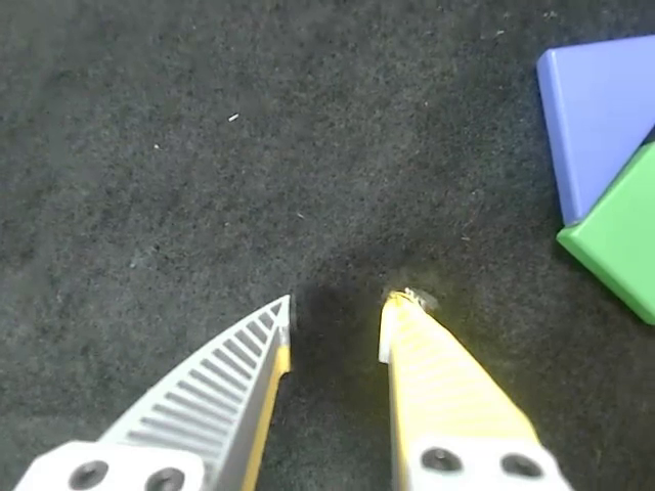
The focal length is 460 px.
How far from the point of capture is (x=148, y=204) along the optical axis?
0.136 meters

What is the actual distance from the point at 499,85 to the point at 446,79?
15 mm

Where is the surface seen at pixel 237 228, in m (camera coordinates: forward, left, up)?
(0.135, 0.023, 0.003)

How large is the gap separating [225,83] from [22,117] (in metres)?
0.062

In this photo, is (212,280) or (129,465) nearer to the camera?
(129,465)

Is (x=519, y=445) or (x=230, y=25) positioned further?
(x=230, y=25)

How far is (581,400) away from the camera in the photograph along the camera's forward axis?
0.424ft

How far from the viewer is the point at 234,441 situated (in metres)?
0.081

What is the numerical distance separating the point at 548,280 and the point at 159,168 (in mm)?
115

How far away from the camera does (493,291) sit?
0.131 m

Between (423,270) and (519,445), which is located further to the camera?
(423,270)

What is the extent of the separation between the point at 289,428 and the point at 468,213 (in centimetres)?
8.0

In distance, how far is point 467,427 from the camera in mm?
83

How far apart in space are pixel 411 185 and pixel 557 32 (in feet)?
0.192

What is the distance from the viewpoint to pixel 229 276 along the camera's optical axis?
5.31 inches

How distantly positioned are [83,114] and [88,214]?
3.0 centimetres

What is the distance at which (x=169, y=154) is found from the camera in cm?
13.6

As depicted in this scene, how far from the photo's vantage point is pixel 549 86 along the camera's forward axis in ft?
0.412

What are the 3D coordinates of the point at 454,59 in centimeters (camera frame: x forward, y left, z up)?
(13.2, -3.9, 5.1)

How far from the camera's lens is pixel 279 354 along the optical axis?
0.365ft

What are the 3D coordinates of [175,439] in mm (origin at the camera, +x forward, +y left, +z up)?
(81, 24, -34)
